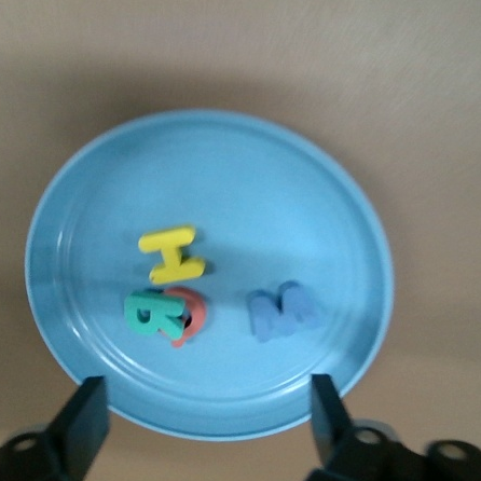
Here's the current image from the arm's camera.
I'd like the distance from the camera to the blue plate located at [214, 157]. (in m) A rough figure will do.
From the viewpoint of this photo, the blue plate located at [214, 157] is 0.21 m away.
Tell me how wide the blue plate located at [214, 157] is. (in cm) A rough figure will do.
To fit around the blue plate located at [214, 157], the fingers should spread 20 cm.
